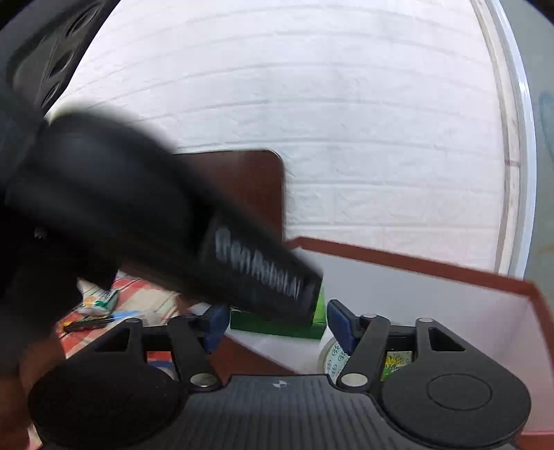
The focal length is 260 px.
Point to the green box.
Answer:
(277,327)

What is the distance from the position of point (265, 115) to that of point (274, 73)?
87mm

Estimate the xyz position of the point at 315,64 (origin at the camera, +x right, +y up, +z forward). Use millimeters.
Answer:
(64, 325, 385)

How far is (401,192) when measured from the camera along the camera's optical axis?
1.404 feet

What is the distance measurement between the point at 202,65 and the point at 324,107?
25.7 cm

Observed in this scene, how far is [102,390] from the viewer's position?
43mm

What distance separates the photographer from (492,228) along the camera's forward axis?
416 millimetres

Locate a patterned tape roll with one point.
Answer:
[331, 357]

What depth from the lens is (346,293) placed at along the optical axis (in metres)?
0.29

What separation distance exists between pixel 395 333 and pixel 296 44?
50.0cm

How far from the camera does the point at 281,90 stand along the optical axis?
0.41 metres

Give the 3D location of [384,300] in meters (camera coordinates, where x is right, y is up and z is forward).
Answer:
(0.112, -0.063, 0.260)

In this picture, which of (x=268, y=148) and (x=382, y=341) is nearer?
(x=382, y=341)

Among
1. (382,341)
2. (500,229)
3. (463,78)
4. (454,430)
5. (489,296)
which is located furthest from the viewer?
(500,229)

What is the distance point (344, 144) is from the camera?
0.42 metres

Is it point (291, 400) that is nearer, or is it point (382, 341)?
point (291, 400)

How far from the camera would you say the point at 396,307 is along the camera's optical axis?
0.25 meters

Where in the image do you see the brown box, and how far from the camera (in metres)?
(416,263), 0.238 metres

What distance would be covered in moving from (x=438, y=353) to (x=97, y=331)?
401 mm

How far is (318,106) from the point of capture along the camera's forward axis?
0.41m
